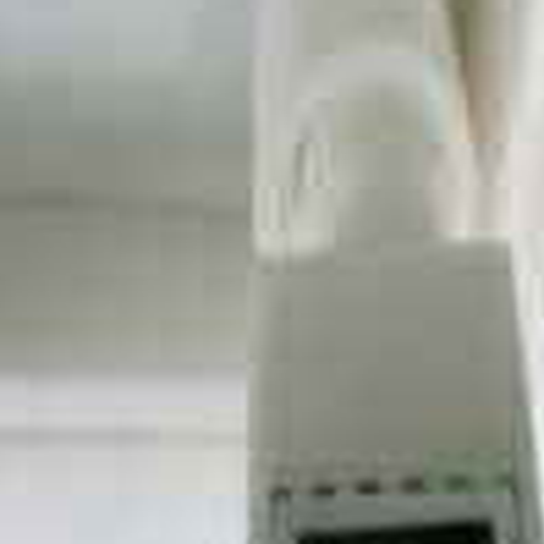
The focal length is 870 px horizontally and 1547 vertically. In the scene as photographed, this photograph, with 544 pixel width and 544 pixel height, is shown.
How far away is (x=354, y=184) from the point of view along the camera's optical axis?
0.099 meters

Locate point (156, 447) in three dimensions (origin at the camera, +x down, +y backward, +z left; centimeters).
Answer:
(1.6, -14.1, 1.9)

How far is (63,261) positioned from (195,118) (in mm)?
26

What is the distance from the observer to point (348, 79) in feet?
0.370

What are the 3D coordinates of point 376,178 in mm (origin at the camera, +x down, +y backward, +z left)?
(-6, -98, -12)

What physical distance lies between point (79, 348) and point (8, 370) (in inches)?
0.42

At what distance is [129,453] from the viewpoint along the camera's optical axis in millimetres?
141

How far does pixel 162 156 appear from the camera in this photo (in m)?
0.154

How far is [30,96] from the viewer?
149 millimetres

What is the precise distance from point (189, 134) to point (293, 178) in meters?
0.041

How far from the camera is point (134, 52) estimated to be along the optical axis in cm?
14.7

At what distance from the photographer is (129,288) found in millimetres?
147

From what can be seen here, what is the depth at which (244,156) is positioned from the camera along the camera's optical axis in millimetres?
154

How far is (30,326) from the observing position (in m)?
0.142

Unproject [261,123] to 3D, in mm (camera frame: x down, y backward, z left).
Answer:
(-12, -130, 2)

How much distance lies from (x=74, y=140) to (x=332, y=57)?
5.5 cm

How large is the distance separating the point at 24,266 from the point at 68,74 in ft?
0.063

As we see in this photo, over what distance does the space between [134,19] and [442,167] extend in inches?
2.17
